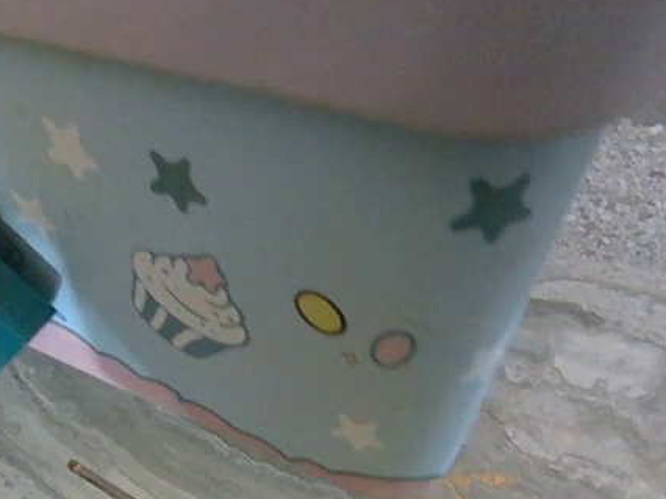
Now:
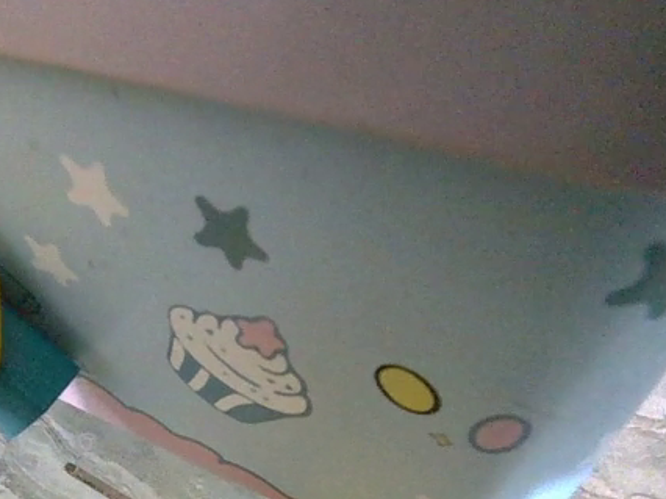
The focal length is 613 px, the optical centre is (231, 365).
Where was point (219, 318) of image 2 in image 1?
[172, 258]
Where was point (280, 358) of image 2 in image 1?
[221, 292]
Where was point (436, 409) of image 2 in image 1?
[344, 329]
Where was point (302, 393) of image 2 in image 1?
[241, 323]
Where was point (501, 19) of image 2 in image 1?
[362, 11]
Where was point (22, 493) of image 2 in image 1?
[7, 457]
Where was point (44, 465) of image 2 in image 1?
[28, 431]
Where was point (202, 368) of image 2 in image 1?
[160, 307]
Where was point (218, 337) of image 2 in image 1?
[172, 276]
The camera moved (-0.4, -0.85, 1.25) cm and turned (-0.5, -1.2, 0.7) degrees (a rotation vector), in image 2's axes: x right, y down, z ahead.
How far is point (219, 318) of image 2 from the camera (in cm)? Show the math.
In image 1: (172, 258)
Lens distortion: small
With the camera's turn undone = (172, 258) rotated by (0.5, 1.2, -0.7) degrees = (184, 253)
Shift in y = 253 - 318 = -65 px
Pixels from centre = 253 - 365 = -112 px
Depth = (focal length * move down - pixels from centre * move ahead) / shift = (613 * (-0.85) - (-112) * 1.25) / (-65) = (-521.05 - (-140)) / (-65) = -381.05 / (-65) = 5.9 cm
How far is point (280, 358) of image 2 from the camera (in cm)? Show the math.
In image 1: (221, 292)
Lens distortion: small
With the camera's turn undone = (221, 292) rotated by (0.5, 1.2, -0.7) degrees = (233, 287)
Shift in y = 287 - 358 = -71 px
Pixels from centre = 287 - 365 = -78 px
Depth = (focal length * move down - pixels from centre * move ahead) / shift = (613 * (-0.85) - (-78) * 1.25) / (-71) = (-521.05 - (-97.5)) / (-71) = -423.55 / (-71) = 6.0 cm
